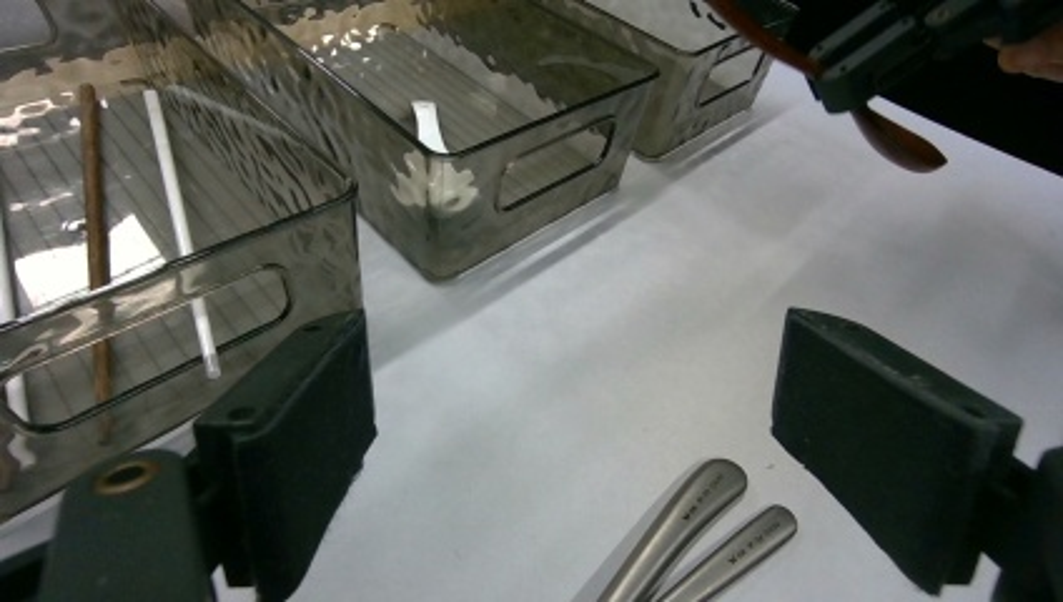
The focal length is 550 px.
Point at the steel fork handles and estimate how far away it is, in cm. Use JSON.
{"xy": [685, 517], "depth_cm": 21.2}
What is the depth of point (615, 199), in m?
0.340
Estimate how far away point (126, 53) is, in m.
0.333
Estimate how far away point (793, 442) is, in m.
0.091
